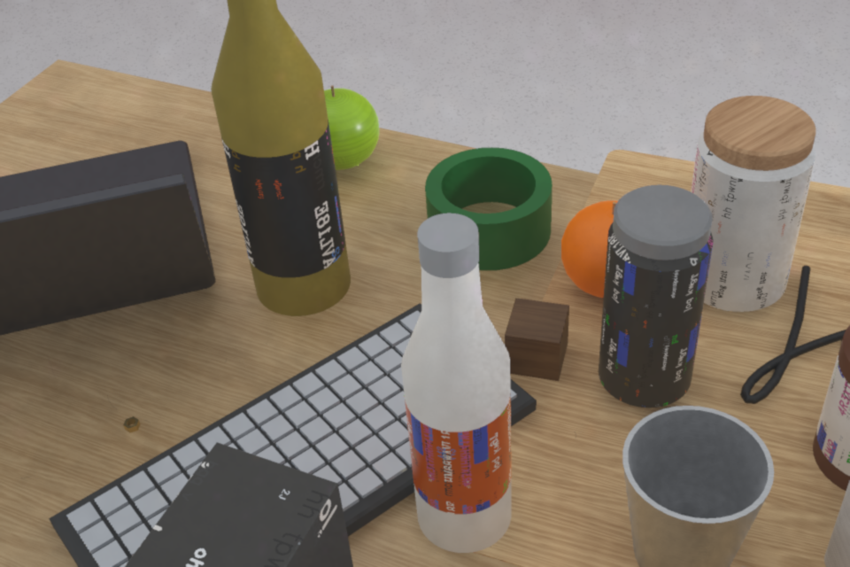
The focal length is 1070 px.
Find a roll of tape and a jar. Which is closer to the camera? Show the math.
Roll of tape: at (497, 185), depth ~ 90.4 cm
Jar: at (653, 294), depth ~ 65.7 cm
Comparison: 65.7 < 90.4
Closer to the camera: jar
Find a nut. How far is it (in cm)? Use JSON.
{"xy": [131, 422], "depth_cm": 75.2}
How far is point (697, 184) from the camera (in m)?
0.752
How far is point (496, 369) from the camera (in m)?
0.568
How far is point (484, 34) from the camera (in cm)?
238.1
